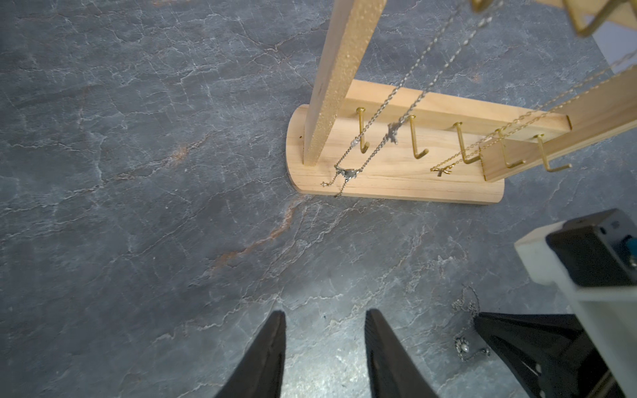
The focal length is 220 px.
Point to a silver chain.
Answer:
(346, 171)

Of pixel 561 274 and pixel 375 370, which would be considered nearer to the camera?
pixel 375 370

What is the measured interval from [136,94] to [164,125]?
0.040 metres

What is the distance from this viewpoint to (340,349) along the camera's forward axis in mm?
193

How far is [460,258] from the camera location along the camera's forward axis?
0.239 m

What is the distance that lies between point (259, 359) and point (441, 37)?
0.412 meters

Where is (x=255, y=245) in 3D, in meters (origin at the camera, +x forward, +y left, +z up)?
(0.201, 0.059, -0.041)

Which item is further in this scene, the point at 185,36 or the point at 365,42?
the point at 185,36

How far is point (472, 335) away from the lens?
0.221 meters

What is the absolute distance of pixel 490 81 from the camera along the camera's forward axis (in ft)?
1.051

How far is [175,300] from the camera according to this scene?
0.178 metres

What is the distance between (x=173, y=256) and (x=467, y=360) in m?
0.282

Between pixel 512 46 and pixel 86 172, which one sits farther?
pixel 512 46

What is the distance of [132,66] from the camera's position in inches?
8.59

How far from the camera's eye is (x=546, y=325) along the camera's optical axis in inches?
6.07

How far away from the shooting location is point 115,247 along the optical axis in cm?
17.9

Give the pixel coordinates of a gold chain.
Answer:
(444, 169)

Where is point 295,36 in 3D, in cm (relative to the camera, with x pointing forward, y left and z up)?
(26.7, 3.1, 17.8)

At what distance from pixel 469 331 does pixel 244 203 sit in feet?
0.817
